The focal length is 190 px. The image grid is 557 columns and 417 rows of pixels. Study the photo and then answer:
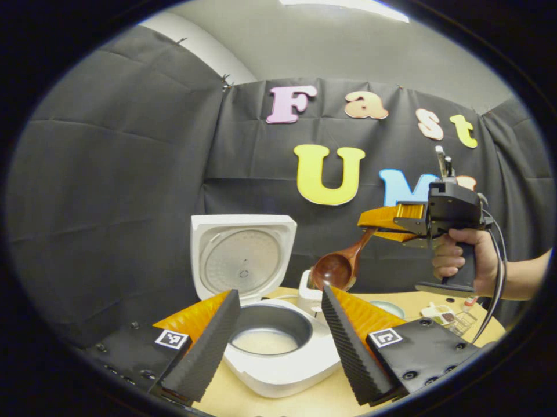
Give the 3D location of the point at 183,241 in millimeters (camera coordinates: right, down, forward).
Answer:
(-492, 194, 854)

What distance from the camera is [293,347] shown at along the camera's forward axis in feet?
1.21

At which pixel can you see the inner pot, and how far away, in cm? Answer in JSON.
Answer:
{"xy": [265, 341], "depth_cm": 39.6}

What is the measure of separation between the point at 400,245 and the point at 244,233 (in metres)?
0.80

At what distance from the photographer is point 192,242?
30.9 cm

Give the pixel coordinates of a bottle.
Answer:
[470, 302]

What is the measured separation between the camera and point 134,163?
1.888ft

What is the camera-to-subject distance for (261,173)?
945mm

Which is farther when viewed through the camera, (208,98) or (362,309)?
(208,98)

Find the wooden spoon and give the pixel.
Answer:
(336, 269)

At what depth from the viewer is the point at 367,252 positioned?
819 mm

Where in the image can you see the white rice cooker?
(283, 370)

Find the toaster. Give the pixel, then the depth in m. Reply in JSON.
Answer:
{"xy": [308, 294], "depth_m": 0.513}

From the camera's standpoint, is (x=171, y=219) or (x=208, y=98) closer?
(x=171, y=219)

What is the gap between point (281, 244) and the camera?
0.46m

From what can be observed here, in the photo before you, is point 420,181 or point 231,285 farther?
point 420,181

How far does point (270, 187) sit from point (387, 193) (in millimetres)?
594

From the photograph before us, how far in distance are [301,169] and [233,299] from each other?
2.757 ft

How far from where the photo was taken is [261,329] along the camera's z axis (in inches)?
17.85

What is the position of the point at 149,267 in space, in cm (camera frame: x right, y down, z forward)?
(-58.5, 30.2, 65.2)

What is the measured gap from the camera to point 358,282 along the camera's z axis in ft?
2.73

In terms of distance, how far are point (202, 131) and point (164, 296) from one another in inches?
41.12
